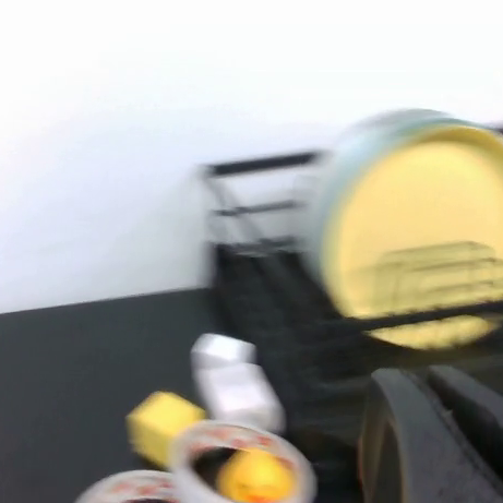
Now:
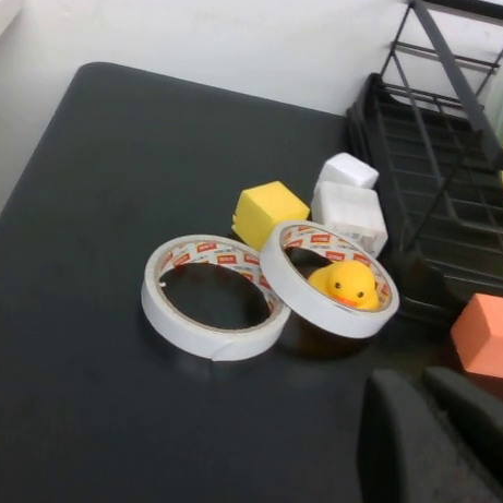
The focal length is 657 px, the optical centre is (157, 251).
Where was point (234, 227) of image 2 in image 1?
[140, 450]
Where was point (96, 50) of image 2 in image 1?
out of view
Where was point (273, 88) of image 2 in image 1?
[136, 284]
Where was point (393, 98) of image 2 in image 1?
[239, 255]
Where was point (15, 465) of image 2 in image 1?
out of view
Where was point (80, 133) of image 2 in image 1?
out of view
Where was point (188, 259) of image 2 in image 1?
out of view
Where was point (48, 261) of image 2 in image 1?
out of view
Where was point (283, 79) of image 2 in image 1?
[141, 274]
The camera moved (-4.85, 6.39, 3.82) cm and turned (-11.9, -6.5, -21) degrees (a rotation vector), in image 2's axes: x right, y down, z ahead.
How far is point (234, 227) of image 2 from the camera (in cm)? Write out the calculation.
Same point in image 1: (140, 450)
Lens distortion: small
Corrected for the turn = (140, 450) rotated by (11.9, 6.5, 21) degrees = (169, 305)
Shift in y = 305 - 227 = 78 px
Pixels from centre = 305 - 251 = 54 px
Depth = (focal length * move down - pixels from centre * move ahead) / shift = (657 * 6.39 - 54 * 3.82) / 78 = (4198.23 - 206.28) / 78 = 3991.95 / 78 = 51.2 cm
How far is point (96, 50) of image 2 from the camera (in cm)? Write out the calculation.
Same point in image 1: out of view, so can't triangulate
Depth by eye ≈ 71.1 cm
